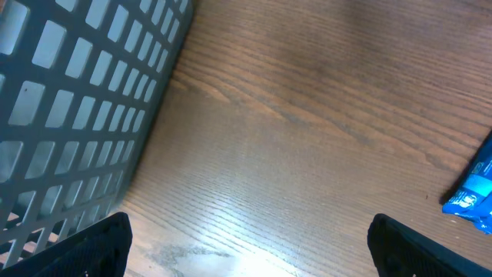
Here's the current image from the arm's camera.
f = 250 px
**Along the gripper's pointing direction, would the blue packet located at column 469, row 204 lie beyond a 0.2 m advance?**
No

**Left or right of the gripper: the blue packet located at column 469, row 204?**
Right

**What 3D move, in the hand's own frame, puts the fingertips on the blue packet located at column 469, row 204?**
Right 0.238 m, down 0.107 m and forward 0.137 m

